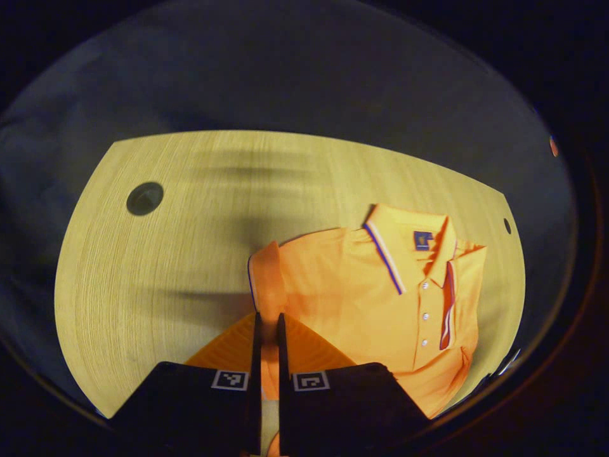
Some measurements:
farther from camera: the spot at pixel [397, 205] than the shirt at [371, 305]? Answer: Yes.
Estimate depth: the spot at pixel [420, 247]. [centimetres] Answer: 27.1 cm.
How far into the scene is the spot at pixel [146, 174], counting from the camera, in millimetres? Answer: 222 mm.
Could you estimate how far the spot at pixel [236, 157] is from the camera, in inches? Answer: 10.6 in.
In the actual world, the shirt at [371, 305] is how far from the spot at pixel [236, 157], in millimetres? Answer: 290 mm.
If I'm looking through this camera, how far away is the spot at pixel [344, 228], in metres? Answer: 0.255 m.
